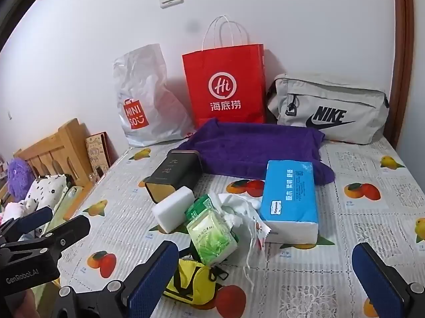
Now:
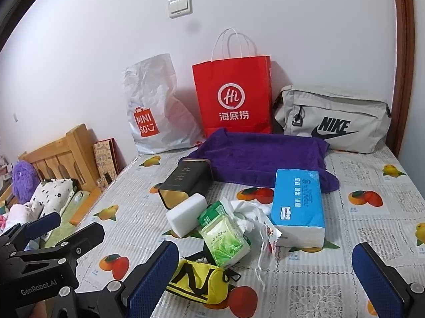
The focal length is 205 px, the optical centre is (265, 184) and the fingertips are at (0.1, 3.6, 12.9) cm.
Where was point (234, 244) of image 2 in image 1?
[220, 241]
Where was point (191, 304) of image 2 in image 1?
[176, 304]
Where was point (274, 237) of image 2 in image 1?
[263, 233]
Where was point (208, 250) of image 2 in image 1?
[193, 247]
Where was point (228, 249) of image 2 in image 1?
[214, 246]
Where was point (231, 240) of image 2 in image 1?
[217, 236]
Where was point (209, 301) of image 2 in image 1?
[194, 301]
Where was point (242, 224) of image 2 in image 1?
[229, 220]
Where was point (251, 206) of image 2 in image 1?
[240, 200]
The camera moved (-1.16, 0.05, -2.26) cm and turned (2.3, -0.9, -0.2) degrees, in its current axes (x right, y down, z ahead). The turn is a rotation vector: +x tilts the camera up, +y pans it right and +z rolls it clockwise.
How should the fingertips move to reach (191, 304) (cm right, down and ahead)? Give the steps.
In image 1: (176, 304)
Lens distortion: too large to triangulate
Estimated depth ≈ 25.6 cm
Right of the camera ≈ -11.3 cm
Down from the camera ≈ 18.2 cm
Offset = (right, down, depth) − fingertips = (-11.3, 18.2, 25.6) − (0.1, 3.6, 12.9) = (-11.4, 14.6, 12.7) cm
Between the fingers? no
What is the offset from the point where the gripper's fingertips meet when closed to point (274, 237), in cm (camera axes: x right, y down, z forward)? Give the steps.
In image 1: (263, 233)
Lens distortion: small
Without the rotation = (263, 233) rotated by (-2.3, 0.9, 0.2) degrees = (266, 242)
Disparity in x = 266 − 274 = -8 px, too small to triangulate
Estimated depth ≈ 29.2 cm
Right of the camera ≈ 1.3 cm
Down from the camera ≈ 7.8 cm
Offset = (right, down, depth) − fingertips = (1.3, 7.8, 29.2) − (0.1, 3.6, 12.9) = (1.2, 4.2, 16.3) cm
Between the fingers? no
